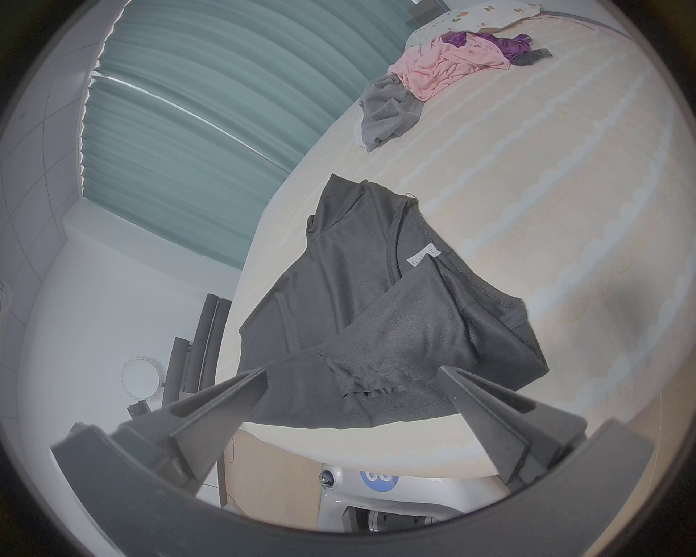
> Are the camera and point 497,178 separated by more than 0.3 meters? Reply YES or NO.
NO
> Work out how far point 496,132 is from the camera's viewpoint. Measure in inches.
6.3 inches
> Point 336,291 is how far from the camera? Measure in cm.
26.4 centimeters
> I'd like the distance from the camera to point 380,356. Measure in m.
0.171 meters
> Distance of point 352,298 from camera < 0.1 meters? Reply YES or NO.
NO
